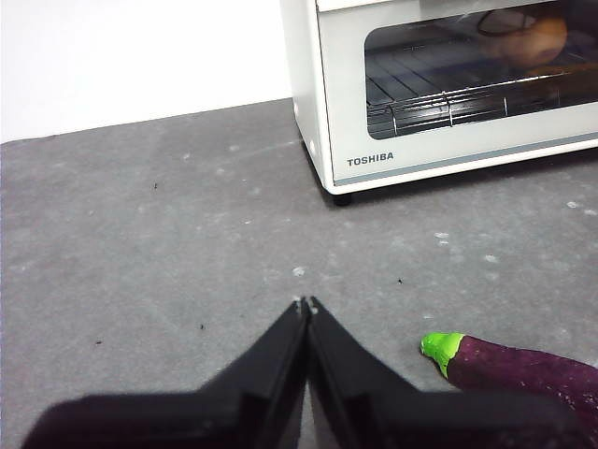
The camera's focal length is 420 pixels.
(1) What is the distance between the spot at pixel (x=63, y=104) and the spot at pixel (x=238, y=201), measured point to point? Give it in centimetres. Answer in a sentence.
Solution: distance from the spot at pixel (x=63, y=104) to the spot at pixel (x=238, y=201) is roughly 45.6 centimeters
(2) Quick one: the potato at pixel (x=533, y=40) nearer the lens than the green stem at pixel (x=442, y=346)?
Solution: nope
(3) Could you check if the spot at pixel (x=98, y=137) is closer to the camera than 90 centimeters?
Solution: yep
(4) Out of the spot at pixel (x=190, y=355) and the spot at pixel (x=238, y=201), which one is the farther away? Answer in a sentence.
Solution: Of the spot at pixel (x=190, y=355) and the spot at pixel (x=238, y=201), the camera is farther from the spot at pixel (x=238, y=201).
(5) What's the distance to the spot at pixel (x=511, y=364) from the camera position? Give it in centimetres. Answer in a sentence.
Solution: The estimated depth of the spot at pixel (x=511, y=364) from the camera is 21.2 centimeters.
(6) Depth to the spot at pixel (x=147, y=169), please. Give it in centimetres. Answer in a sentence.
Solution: The spot at pixel (x=147, y=169) lies at roughly 55.6 centimeters from the camera.
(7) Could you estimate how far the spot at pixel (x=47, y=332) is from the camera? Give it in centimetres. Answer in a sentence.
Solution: In this image, the depth of the spot at pixel (x=47, y=332) is roughly 31.8 centimeters.
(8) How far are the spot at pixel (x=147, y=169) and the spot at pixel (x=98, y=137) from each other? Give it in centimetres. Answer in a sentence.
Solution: The segment joining the spot at pixel (x=147, y=169) and the spot at pixel (x=98, y=137) has a length of 19.5 centimeters.
